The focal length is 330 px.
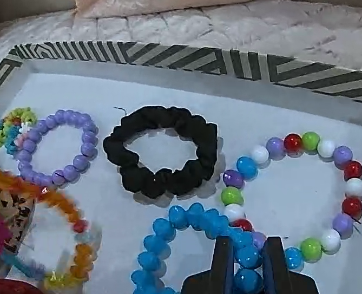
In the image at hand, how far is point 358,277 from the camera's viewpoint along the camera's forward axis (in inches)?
4.70

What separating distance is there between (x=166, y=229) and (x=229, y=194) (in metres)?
0.035

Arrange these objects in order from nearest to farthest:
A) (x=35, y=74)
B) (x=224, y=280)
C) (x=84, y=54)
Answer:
(x=224, y=280) → (x=84, y=54) → (x=35, y=74)

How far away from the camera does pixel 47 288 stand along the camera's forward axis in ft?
0.558

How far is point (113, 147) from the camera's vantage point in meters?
0.193

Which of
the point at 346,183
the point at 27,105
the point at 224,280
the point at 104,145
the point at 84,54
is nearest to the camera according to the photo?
the point at 224,280

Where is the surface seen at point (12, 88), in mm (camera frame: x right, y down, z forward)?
(-163, -55, 288)

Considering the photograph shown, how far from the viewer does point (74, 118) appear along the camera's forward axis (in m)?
0.228

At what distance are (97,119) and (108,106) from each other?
12mm

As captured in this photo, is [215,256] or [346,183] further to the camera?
[346,183]

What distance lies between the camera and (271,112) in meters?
0.180

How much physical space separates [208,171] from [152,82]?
0.087 meters

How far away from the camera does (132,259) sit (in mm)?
163

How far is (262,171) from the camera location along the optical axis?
163mm

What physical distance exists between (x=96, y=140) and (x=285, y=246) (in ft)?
0.449

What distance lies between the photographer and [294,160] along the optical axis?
0.160 meters

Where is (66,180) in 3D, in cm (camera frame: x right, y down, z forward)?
(-7.4, 2.0, 20.6)

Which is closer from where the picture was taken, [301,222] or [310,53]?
[301,222]

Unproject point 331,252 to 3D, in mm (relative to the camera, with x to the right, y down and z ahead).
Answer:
(65, 46, 130)

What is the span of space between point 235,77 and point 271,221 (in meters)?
0.081

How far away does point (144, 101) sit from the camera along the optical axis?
0.220 m

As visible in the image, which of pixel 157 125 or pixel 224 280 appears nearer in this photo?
pixel 224 280

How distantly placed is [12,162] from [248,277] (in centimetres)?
20.7
